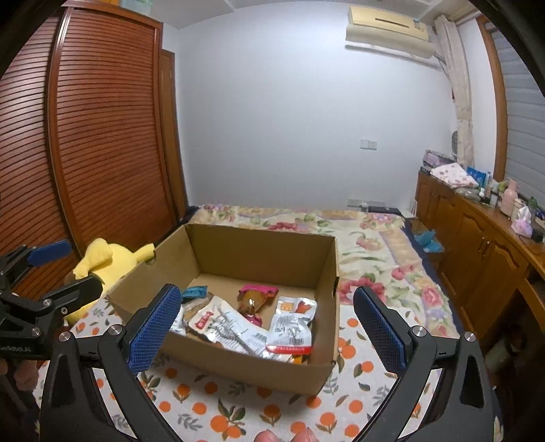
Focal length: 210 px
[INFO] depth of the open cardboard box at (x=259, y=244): 39.2cm
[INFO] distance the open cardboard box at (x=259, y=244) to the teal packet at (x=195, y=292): 15.7cm
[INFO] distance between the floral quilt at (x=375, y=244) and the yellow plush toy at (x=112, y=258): 120.5cm
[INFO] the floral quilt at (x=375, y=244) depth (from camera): 101.1cm
